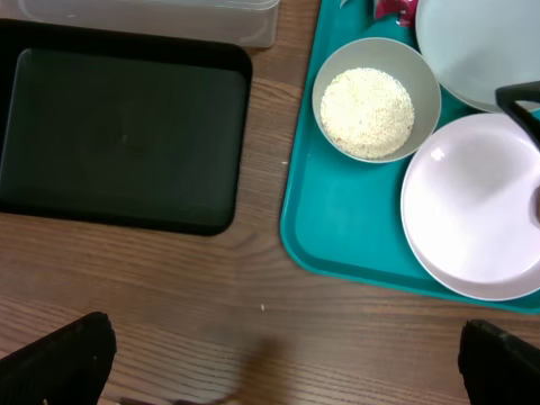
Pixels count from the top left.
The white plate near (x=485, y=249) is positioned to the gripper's right.
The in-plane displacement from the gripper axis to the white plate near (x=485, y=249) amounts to 8 in to the right and 5 in down.
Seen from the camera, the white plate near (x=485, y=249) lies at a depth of 15 in.
